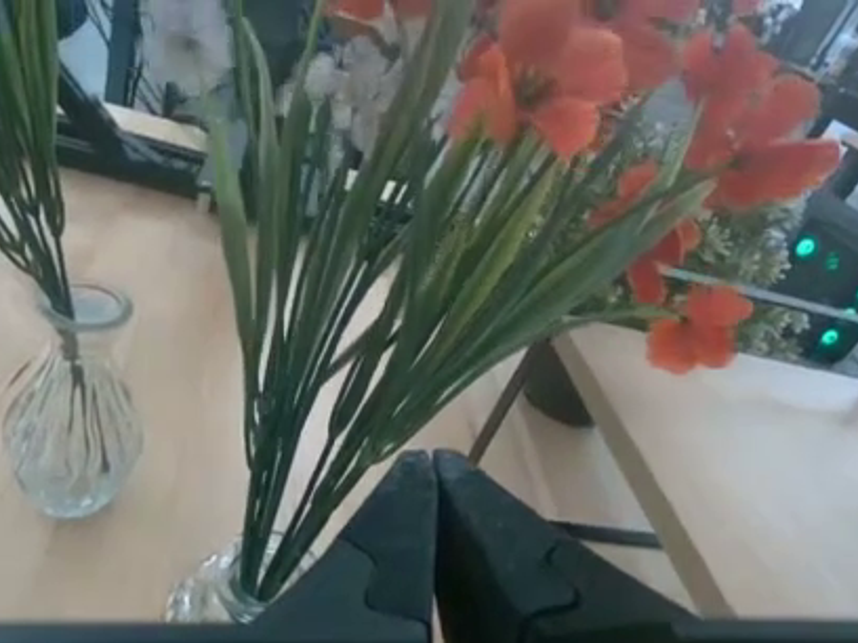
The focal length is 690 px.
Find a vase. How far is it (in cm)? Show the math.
Position in the image: (70, 423)
Edge pixels: (9, 407), (129, 397)
Apparent size = √((129 - 9)² + (407 - 397)²) = 120 px
Physical size ≈ 5.3 cm
Depth = focal length · physical size / apparent size = 690 · 5.3 / 120 = 30.5 cm
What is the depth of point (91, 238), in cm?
52.2
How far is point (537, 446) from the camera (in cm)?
48.1
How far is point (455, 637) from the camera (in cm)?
8.5
